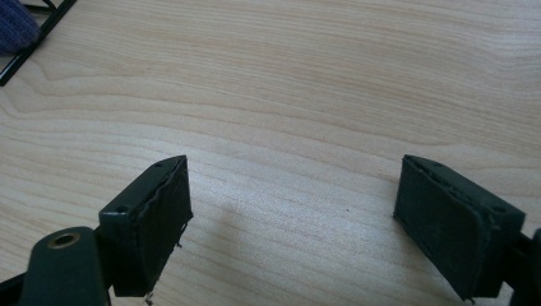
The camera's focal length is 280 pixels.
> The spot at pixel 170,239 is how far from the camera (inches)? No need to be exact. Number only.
3
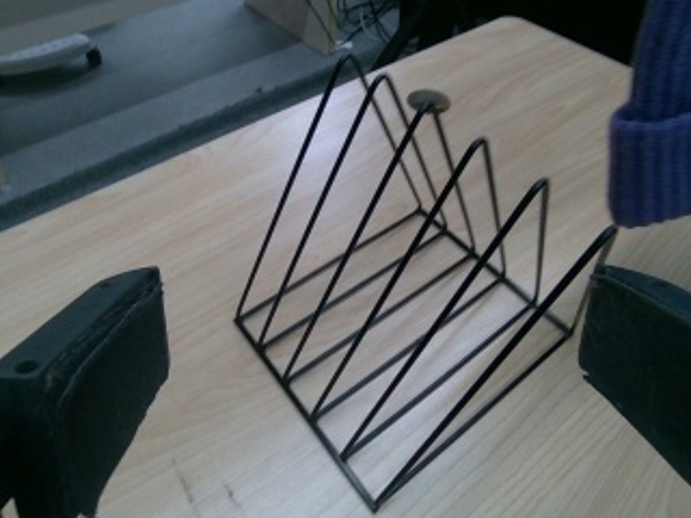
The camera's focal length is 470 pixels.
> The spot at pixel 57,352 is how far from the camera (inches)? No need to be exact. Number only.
2
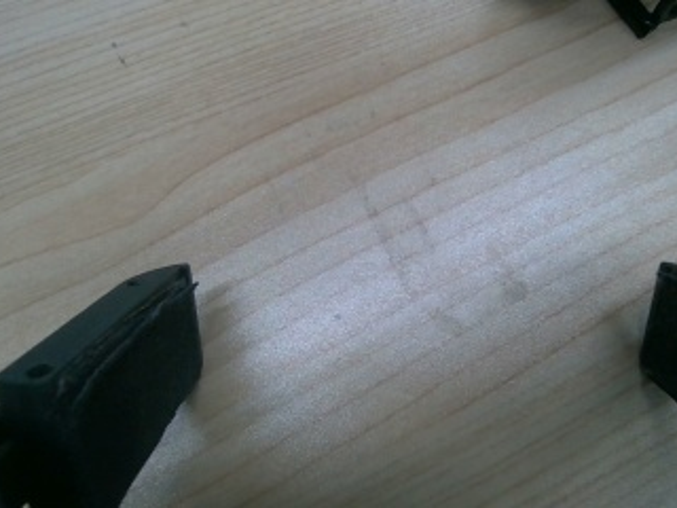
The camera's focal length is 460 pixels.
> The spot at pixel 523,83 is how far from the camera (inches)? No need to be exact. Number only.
5
